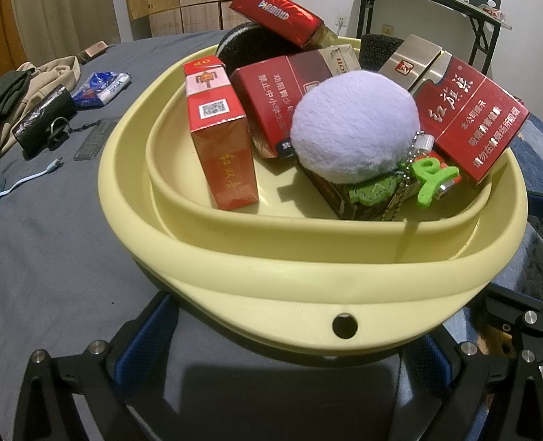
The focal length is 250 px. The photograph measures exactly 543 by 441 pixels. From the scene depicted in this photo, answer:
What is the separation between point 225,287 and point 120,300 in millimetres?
70

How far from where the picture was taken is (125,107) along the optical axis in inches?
7.50

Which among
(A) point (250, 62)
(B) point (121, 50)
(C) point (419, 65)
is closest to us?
(C) point (419, 65)

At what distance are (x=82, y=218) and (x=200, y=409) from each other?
0.13 metres

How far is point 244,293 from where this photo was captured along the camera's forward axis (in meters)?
0.06

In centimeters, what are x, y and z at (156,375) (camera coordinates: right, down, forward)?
(-4.8, 6.3, 8.2)

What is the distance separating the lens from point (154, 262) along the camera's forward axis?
69 millimetres

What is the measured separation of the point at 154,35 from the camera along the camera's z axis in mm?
1397

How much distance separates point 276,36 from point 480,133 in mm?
116

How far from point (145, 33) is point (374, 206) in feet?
7.36

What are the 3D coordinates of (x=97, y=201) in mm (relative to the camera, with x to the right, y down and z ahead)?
(-109, -13, 130)

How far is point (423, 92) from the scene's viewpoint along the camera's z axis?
94 millimetres

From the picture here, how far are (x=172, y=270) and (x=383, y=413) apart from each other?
0.10 m

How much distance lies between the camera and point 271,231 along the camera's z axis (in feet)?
0.25

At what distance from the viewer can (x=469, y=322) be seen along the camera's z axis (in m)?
0.08

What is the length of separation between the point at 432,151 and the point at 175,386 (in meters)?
0.15

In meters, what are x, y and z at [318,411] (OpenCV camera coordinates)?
(0.017, 0.071, 0.073)

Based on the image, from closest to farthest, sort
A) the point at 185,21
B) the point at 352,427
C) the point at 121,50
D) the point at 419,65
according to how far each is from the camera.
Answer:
1. the point at 352,427
2. the point at 419,65
3. the point at 121,50
4. the point at 185,21

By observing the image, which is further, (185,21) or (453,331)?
(185,21)

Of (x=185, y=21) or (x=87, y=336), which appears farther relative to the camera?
(x=185, y=21)

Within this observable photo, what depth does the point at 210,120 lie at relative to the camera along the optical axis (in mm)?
80

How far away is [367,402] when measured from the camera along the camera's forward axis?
0.07 m

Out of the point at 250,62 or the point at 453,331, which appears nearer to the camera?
the point at 453,331
